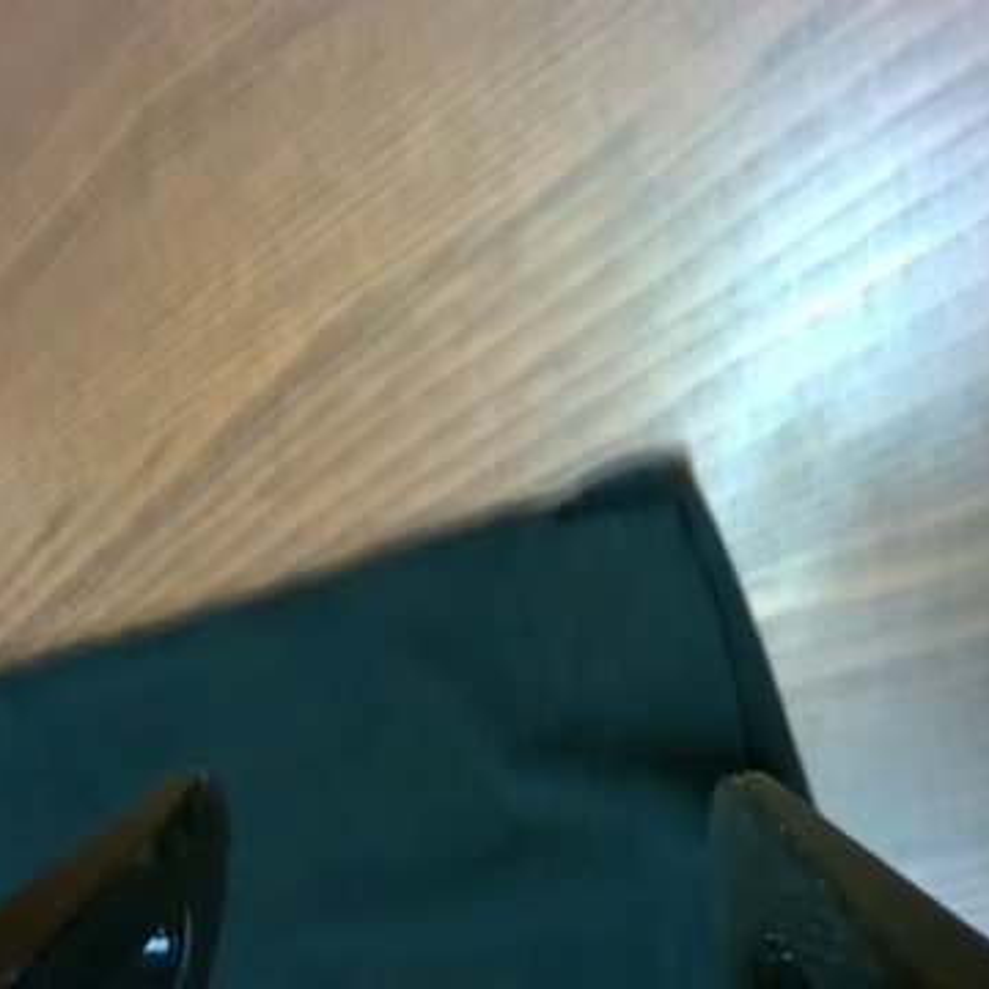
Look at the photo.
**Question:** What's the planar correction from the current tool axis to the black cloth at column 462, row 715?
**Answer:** left by 2mm, down by 109mm

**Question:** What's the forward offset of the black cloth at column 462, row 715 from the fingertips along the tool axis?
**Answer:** approx. 153mm

